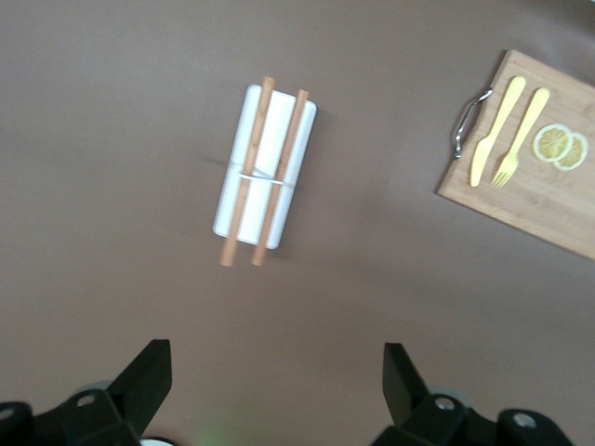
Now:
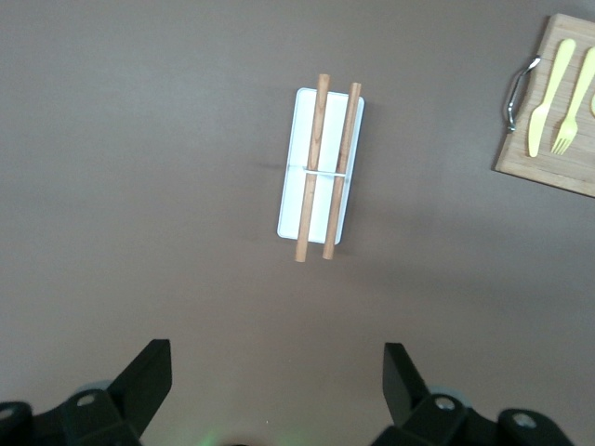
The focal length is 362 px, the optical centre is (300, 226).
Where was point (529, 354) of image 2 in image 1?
[448, 372]
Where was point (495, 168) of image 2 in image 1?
[438, 192]
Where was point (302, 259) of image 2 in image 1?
[229, 264]
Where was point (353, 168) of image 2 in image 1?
[298, 174]
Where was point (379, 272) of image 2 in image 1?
[313, 280]
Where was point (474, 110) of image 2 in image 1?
[424, 131]
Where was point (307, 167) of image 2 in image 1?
[242, 171]
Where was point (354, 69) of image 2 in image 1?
[310, 72]
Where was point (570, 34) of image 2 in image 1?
[522, 72]
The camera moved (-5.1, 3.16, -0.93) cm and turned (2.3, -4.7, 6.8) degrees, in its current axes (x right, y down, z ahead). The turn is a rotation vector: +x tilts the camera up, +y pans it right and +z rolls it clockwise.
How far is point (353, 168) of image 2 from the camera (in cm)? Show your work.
Match in image 1: (298, 174)
Lens distortion: small
Corrected for the turn = (298, 174) rotated by (-2.3, 4.7, -6.8) degrees = (322, 187)
Shift in x = 322 − 353 = -31 px
Pixels from centre = 322 − 300 = 22 px
Depth = (focal length × move right − pixels from centre × move ahead) ÷ shift = (362 × (-5.1) − 22 × (-0.93)) ÷ (-31) = (-1846.2 − (-20.46)) ÷ (-31) = -1825.74 ÷ (-31) = 58.9 cm
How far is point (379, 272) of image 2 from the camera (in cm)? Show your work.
Match in image 1: (313, 280)
Lens distortion: small
Corrected for the turn = (313, 280) rotated by (-2.3, 4.7, -6.8) degrees = (350, 292)
Shift in x = 350 − 379 = -29 px
Pixels from centre = 350 − 300 = 50 px
Depth = (focal length × move right − pixels from centre × move ahead) ÷ shift = (362 × (-5.1) − 50 × (-0.93)) ÷ (-29) = (-1846.2 − (-46.5)) ÷ (-29) = -1799.7 ÷ (-29) = 62.1 cm
